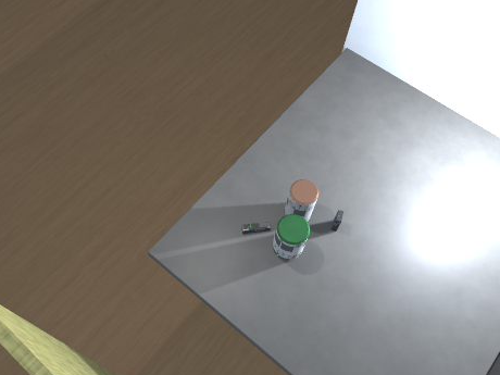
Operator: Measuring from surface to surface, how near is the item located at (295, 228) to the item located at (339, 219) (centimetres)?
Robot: 8
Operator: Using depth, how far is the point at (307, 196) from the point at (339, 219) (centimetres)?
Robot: 11
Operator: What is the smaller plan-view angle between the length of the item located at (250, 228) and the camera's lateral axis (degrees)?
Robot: 9
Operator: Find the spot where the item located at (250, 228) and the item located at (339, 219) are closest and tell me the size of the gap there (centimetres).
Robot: 15
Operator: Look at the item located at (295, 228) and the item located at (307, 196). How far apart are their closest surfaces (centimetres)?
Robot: 2
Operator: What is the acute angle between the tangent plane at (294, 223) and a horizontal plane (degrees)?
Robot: 0
